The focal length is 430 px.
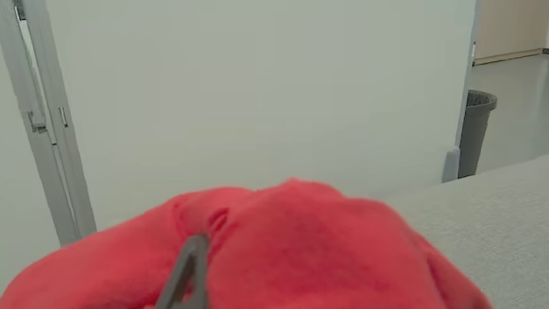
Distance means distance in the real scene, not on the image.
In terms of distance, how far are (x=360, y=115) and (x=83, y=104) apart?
2.027 feet

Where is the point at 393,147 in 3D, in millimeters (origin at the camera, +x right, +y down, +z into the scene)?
(288, -12, 1134)

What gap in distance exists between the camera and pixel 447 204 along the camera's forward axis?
1.955 feet

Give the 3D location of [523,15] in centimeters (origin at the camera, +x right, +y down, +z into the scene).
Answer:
(175.8, -97.8, 353.5)

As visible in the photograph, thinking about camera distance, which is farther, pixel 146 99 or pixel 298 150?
pixel 298 150

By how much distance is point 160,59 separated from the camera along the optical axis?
776 millimetres

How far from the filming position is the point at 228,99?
0.867 metres

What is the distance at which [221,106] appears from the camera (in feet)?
2.829

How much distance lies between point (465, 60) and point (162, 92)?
77.9cm

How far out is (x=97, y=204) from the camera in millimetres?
773

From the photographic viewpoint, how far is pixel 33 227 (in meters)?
0.719

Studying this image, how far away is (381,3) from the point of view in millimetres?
1001

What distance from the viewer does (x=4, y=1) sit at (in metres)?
0.631

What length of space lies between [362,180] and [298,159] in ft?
0.694

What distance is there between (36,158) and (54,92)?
119mm

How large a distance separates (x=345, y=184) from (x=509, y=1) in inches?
117.62

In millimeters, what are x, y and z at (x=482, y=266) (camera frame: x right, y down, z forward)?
(204, 113, 454)

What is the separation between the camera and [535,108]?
2516 millimetres

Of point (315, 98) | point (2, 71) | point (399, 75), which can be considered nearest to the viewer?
point (2, 71)

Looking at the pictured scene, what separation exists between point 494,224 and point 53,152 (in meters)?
0.670

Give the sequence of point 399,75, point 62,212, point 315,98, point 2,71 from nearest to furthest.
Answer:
point 2,71
point 62,212
point 315,98
point 399,75

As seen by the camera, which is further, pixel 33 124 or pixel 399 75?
pixel 399 75

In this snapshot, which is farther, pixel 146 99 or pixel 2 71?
pixel 146 99
